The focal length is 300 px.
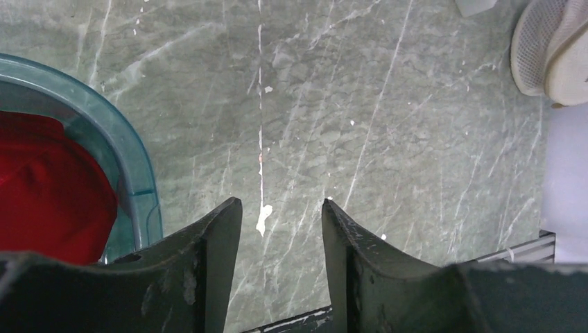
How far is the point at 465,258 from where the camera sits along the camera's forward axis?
1.608 feet

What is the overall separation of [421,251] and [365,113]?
225 mm

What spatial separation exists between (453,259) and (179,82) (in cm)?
46.9

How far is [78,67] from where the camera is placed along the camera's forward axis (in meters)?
0.230

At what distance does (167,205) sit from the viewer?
0.886ft

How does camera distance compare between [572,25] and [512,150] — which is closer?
[572,25]

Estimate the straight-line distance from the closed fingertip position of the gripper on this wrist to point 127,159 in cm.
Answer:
10.1

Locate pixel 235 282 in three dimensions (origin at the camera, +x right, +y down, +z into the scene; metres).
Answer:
(-0.060, 0.118, 0.307)

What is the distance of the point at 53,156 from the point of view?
0.574 ft

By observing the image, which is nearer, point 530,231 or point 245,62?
point 245,62

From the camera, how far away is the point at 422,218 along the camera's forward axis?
0.431 metres

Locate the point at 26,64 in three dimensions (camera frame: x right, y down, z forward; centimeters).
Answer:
(-13.8, -5.4, 15.3)

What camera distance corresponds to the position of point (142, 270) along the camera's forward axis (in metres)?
0.061

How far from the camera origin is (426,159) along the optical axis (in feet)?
1.385

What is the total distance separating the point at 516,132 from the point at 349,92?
14.78 inches

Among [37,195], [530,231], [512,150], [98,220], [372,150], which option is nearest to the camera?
[37,195]

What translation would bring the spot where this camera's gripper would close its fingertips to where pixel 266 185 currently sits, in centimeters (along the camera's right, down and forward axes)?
(-2.2, 0.0, 16.4)

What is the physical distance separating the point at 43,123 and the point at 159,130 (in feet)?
0.263

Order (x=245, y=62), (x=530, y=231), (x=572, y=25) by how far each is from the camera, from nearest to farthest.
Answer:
(x=245, y=62), (x=572, y=25), (x=530, y=231)

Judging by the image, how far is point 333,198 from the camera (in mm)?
354

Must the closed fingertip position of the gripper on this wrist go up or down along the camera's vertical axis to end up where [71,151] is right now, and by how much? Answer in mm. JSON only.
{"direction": "up", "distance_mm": 28}

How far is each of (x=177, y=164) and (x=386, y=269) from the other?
242 mm

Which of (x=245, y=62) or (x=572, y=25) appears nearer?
(x=245, y=62)

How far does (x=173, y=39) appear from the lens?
259mm

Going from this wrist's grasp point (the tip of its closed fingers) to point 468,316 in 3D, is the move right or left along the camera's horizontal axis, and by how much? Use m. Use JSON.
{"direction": "right", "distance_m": 0.025}

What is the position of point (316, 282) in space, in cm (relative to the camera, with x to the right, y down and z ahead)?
(2.8, 13.5, 35.4)

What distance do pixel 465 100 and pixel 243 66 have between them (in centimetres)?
35.0
